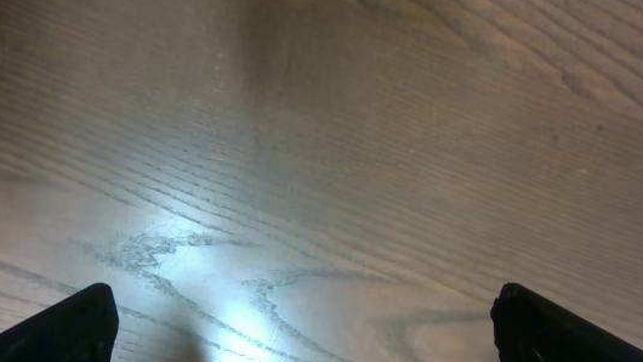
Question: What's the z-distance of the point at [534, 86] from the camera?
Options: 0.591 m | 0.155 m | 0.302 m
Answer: 0.302 m

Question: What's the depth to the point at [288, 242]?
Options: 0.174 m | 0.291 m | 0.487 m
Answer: 0.291 m

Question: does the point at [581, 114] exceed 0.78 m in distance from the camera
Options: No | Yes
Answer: No

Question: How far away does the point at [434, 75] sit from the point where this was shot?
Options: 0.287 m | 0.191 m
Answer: 0.287 m

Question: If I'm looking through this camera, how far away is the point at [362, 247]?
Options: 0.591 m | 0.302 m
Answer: 0.302 m

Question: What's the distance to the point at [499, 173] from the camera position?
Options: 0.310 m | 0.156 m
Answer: 0.310 m

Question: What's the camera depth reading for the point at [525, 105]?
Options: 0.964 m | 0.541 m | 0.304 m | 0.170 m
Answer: 0.304 m

